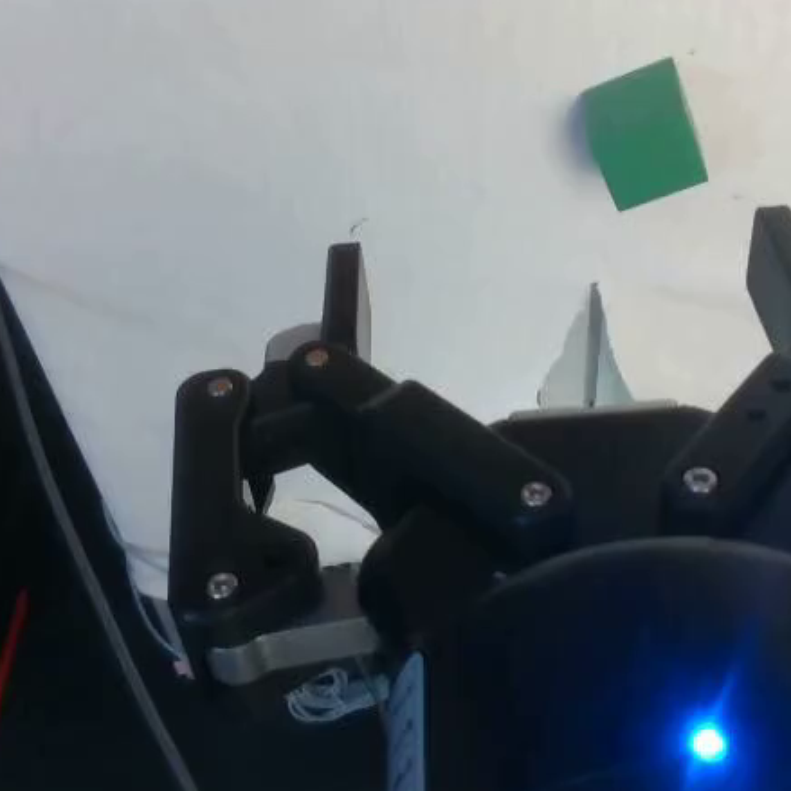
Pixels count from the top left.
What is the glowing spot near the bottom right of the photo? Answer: It is a bright blue light on the dark body of the device.
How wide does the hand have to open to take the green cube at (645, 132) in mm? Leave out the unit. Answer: 51
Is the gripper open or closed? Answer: The gripper is open, with its two fingers spread wide apart.
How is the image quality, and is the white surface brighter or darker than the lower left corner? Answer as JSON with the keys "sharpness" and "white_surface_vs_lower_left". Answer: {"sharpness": "somewhat soft", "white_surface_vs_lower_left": "brighter"}
